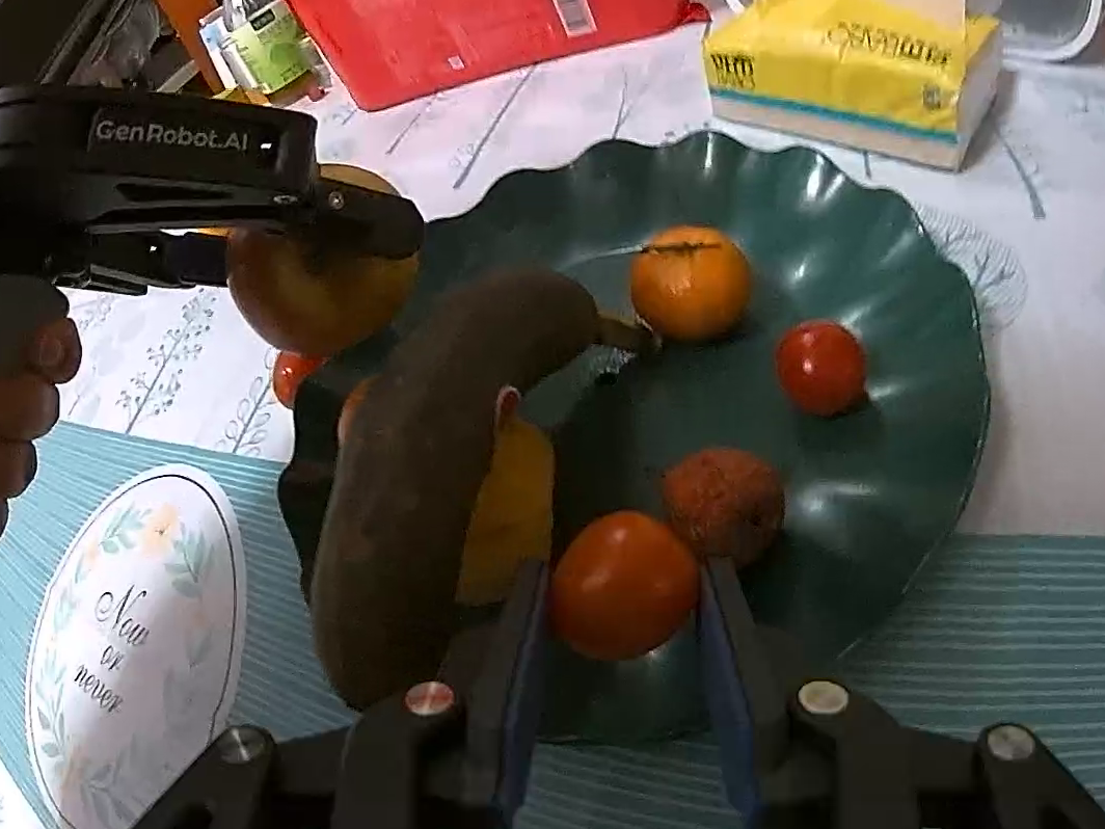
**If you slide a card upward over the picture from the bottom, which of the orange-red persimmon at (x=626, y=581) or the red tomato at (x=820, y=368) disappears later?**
the red tomato

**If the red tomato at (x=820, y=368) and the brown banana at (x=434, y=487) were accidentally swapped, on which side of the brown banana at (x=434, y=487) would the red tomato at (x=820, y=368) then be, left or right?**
left

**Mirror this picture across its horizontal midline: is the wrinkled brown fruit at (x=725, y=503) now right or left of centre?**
right

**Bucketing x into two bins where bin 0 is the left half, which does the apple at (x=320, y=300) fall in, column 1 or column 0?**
column 0

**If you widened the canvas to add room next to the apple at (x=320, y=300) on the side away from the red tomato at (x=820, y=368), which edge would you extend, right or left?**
left

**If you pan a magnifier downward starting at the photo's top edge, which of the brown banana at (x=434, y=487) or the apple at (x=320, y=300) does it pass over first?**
the apple

